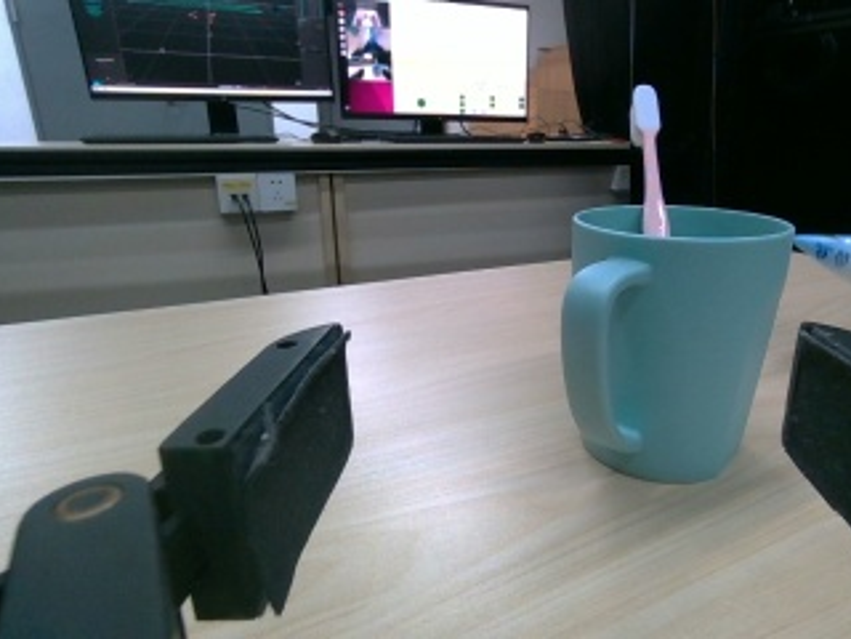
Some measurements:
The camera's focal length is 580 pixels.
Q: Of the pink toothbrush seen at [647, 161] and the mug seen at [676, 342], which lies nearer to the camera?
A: Closer: the mug
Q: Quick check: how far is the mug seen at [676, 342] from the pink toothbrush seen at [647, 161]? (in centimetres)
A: It comes to 10.8 centimetres.
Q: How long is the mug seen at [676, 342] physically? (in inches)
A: close to 4.9 inches
